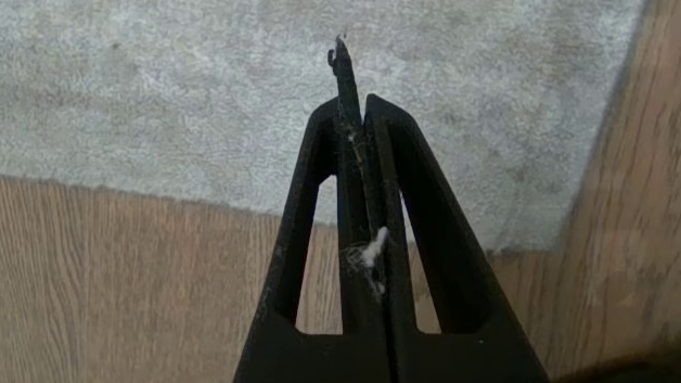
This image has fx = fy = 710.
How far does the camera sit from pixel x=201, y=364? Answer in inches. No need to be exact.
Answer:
It's 23 inches away.
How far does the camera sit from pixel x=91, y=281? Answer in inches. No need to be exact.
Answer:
It's 22 inches away.
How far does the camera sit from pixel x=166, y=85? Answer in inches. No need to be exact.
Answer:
It's 19 inches away.
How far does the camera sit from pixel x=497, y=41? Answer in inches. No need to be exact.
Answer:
It's 18 inches away.
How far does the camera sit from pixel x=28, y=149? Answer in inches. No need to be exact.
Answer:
It's 19 inches away.
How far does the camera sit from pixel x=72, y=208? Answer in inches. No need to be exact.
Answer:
It's 21 inches away.
